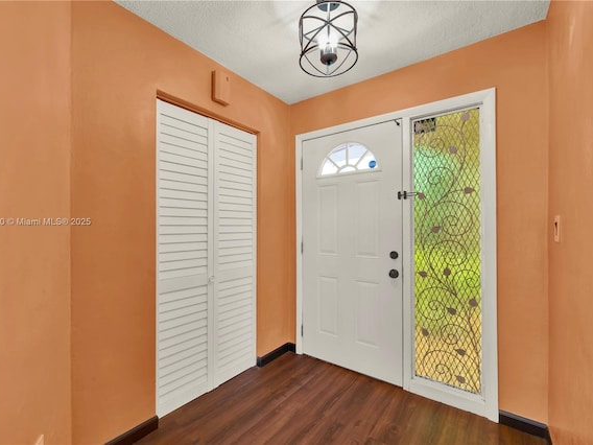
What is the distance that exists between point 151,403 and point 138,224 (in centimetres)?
112

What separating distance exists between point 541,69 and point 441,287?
1.51m

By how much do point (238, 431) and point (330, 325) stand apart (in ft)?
3.75

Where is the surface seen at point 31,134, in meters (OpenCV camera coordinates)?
(-1.07, -0.36, 1.13)

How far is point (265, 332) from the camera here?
2.64m

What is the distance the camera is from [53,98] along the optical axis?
4.19ft

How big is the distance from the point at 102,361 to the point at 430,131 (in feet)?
8.49

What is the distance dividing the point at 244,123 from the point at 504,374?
2592 millimetres

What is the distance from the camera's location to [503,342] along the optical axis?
6.04ft

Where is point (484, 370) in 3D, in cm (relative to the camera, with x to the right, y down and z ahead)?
(124, 97, 189)

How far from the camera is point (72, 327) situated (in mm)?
1408

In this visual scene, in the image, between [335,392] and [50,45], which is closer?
[50,45]

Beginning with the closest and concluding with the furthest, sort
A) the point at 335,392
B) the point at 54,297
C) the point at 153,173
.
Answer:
the point at 54,297
the point at 153,173
the point at 335,392

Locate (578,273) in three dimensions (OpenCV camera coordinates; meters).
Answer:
(1.13, 0.20, 1.16)

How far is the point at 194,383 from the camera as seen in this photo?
6.72 ft

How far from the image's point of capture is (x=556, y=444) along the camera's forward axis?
149cm

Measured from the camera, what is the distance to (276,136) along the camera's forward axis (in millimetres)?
2758

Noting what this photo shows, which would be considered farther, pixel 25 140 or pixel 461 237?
pixel 461 237

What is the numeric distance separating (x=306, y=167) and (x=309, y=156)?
4.4 inches

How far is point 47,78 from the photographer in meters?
1.23

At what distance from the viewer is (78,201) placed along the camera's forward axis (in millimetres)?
1434

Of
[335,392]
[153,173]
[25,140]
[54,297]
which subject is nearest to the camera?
[25,140]
